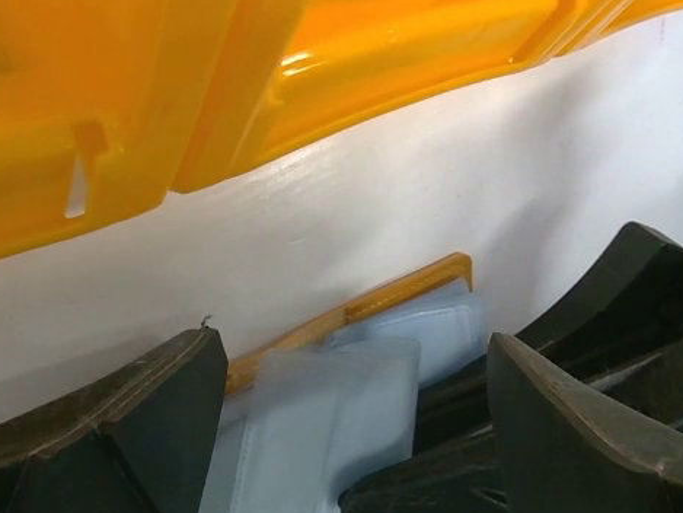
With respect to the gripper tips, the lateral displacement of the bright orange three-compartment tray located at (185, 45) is 0.6in left.
